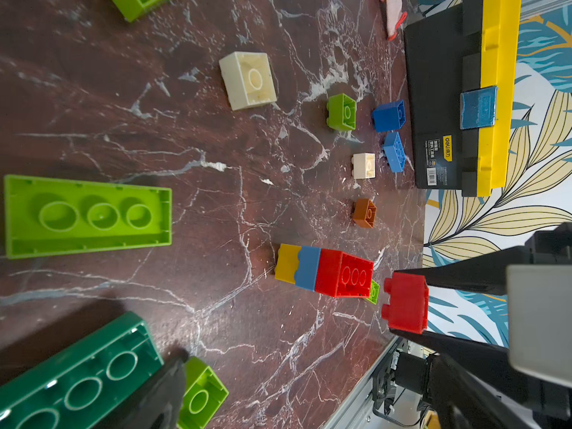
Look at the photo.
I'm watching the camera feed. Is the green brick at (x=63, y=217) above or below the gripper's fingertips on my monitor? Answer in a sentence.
The green brick at (x=63, y=217) appears above the gripper's fingertips in the photo.
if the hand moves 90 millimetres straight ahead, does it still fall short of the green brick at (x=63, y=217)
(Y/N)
N
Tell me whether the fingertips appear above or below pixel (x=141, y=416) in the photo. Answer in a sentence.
The fingertips appear above pixel (x=141, y=416) in the photo.
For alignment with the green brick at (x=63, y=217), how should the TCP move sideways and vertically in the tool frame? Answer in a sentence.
Along its own axes, the gripper should go toward the green brick at (x=63, y=217) by 113 millimetres to the left and 38 millimetres up.
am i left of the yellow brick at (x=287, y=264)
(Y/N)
N
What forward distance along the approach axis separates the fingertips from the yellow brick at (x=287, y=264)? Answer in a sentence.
In the gripper's forward direction, the gap from the tips to the yellow brick at (x=287, y=264) measures 126 millimetres.
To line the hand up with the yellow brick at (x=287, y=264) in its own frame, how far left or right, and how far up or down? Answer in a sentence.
The sideways and vertical offset from the gripper's axis to the yellow brick at (x=287, y=264) is 19 millimetres to the left and 46 millimetres down.
